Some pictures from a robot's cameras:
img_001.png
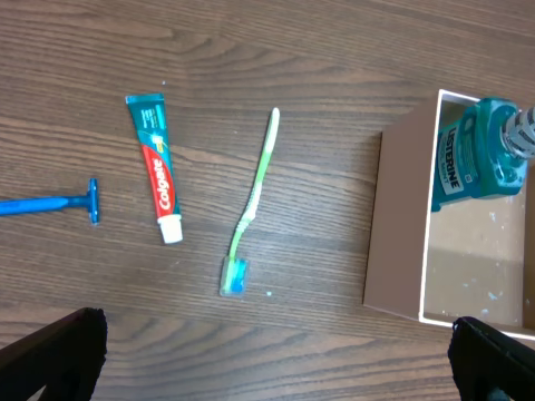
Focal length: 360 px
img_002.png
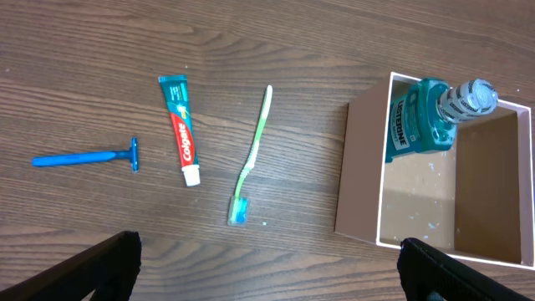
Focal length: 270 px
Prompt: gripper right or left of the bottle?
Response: left

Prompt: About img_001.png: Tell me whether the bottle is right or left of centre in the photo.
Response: right

